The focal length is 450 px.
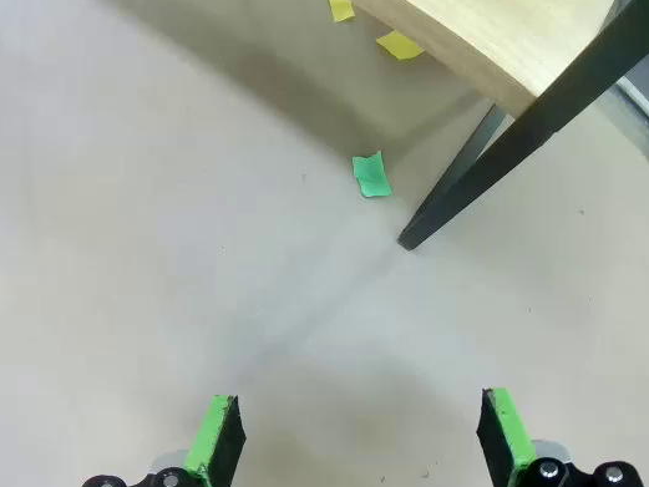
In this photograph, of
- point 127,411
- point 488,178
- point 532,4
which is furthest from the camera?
point 127,411

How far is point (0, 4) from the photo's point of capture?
0.927 ft

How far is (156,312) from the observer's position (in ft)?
0.807

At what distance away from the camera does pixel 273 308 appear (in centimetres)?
25.3

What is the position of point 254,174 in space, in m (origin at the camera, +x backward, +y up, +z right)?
(-0.269, 0.042, -0.042)

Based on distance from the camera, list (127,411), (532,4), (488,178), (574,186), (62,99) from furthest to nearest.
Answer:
(574,186)
(62,99)
(127,411)
(488,178)
(532,4)

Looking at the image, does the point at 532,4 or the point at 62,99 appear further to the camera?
the point at 62,99

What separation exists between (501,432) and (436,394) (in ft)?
0.488

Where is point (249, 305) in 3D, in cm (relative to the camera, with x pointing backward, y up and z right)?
(-25.2, -3.5, -4.3)

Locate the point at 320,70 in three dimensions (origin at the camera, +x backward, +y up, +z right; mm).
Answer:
(-289, 117, -3)

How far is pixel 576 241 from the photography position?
0.922ft

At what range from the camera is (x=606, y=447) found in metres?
0.252

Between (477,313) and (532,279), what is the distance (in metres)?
0.047

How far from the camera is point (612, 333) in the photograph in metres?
0.270

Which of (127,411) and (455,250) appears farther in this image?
(455,250)

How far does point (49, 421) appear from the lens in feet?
0.737

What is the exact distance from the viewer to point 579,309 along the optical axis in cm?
27.1

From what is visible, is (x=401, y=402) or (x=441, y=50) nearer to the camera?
(x=441, y=50)

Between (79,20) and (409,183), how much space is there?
279 mm

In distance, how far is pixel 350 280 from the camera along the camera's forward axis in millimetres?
261

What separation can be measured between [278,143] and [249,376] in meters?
0.141

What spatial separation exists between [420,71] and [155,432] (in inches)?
11.43

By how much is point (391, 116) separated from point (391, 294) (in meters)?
0.116
